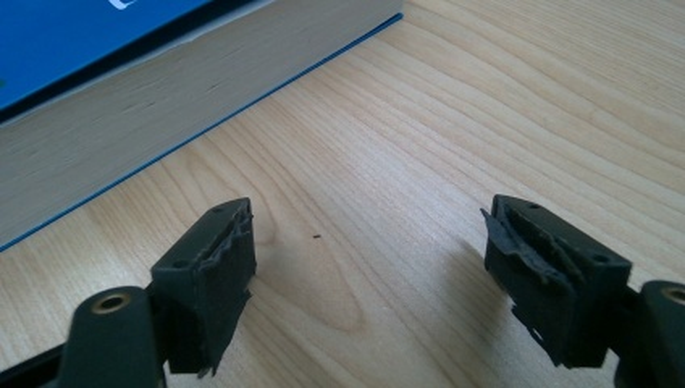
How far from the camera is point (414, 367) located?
9.1 cm

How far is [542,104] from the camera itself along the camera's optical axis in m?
0.137

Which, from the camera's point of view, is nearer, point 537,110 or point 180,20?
point 180,20

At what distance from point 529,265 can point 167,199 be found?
0.106m

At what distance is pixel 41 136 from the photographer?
0.093m

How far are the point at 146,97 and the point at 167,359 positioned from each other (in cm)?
7.8

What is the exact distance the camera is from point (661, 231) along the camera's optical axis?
110 mm

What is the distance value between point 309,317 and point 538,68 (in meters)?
0.136

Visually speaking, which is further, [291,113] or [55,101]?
[291,113]

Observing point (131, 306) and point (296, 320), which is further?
point (296, 320)

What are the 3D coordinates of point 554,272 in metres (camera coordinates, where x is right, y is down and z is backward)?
(0.041, 0.015, -0.066)

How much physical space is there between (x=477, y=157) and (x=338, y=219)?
55 millimetres

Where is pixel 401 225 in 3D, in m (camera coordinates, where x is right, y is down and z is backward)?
(0.019, 0.010, -0.111)

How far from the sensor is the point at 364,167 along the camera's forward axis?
0.122 metres

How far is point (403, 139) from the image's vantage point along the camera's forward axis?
0.129 metres

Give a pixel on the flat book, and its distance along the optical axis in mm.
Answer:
(163, 105), 111 mm

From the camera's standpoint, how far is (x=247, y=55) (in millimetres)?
120

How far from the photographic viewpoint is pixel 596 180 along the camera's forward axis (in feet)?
0.394
